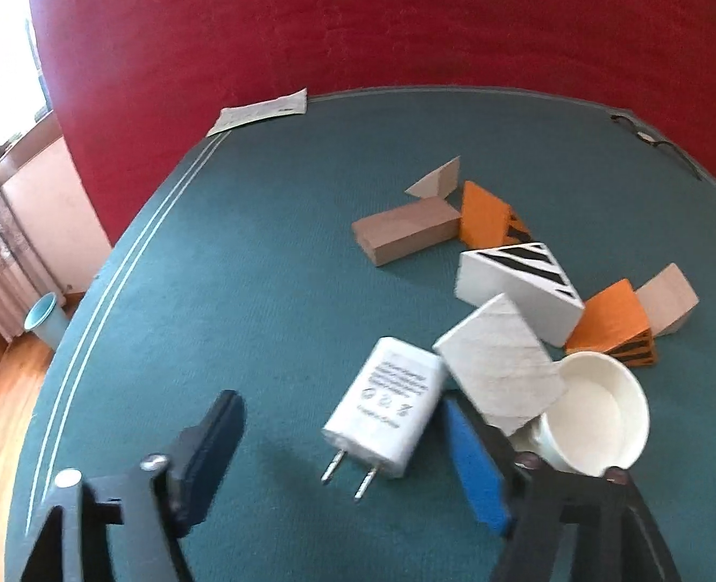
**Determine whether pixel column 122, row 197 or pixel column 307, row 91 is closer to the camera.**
pixel column 307, row 91

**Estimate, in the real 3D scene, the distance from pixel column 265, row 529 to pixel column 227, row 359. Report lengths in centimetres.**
approximately 8.2 centimetres

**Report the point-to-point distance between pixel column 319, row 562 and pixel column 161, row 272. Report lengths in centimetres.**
approximately 20.3 centimetres

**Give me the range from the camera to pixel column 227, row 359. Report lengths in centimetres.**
approximately 15.0 centimetres

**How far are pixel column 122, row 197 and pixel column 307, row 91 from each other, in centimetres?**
approximately 46.9 centimetres

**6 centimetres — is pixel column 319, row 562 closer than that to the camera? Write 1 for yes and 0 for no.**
0

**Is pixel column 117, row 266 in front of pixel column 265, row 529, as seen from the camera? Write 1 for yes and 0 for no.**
0

